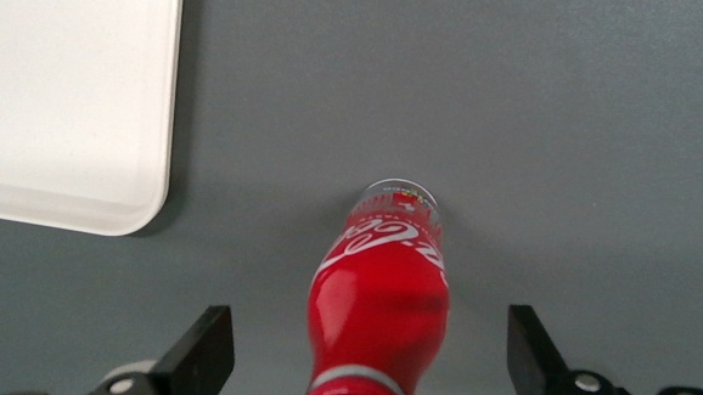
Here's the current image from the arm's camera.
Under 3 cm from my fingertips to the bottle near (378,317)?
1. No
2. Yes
2.
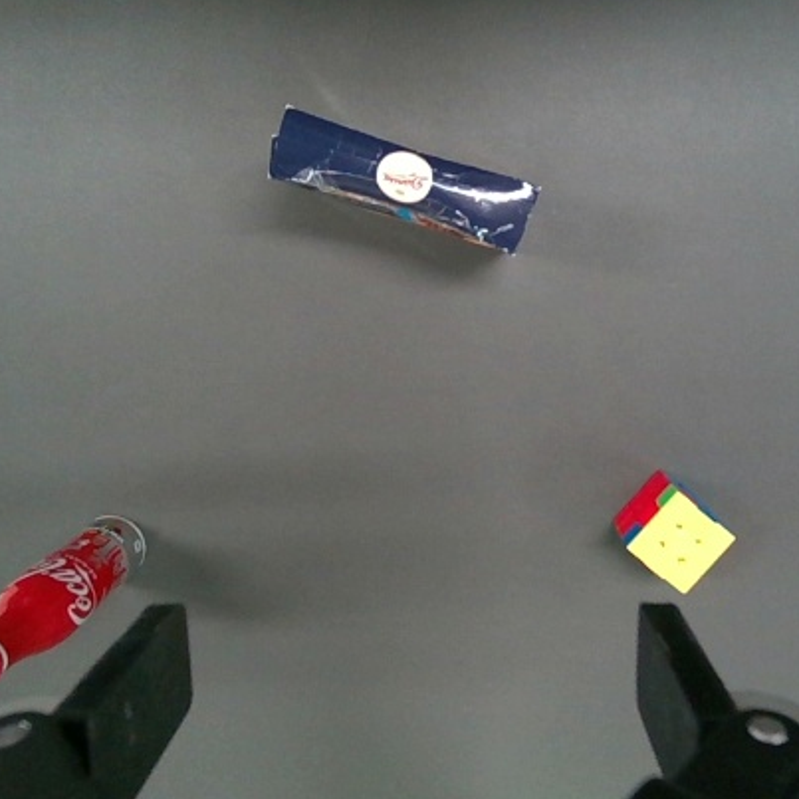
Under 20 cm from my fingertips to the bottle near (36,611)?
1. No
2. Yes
1.
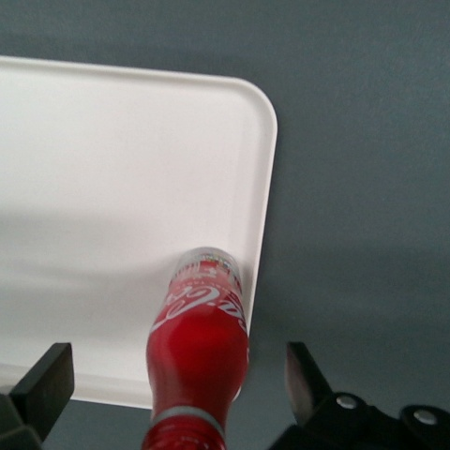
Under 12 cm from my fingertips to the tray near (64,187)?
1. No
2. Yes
1.
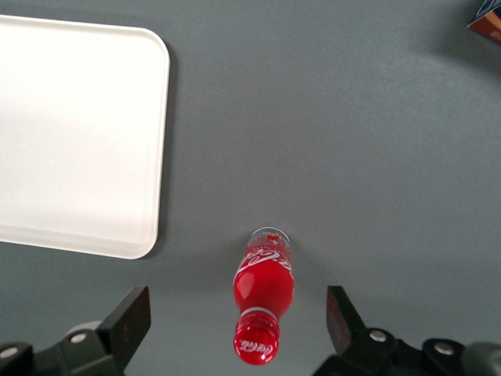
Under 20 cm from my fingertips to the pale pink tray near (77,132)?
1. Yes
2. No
2.
